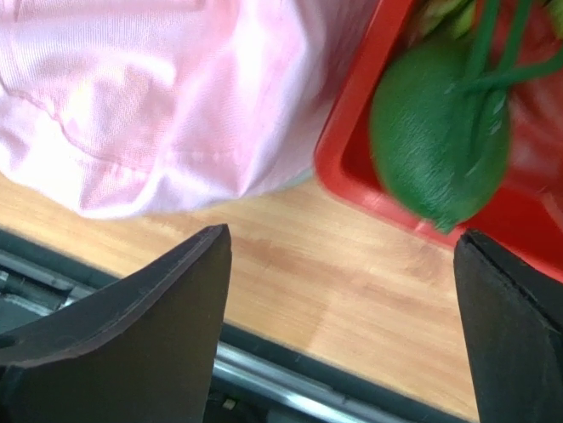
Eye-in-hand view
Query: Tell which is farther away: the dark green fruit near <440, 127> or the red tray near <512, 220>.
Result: The red tray, by depth.
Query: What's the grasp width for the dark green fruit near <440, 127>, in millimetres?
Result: Just about 60 millimetres.
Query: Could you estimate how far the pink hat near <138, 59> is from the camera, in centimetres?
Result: Somewhere near 23.3 centimetres.
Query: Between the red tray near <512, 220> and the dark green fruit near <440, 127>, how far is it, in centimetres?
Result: approx 9.2 centimetres
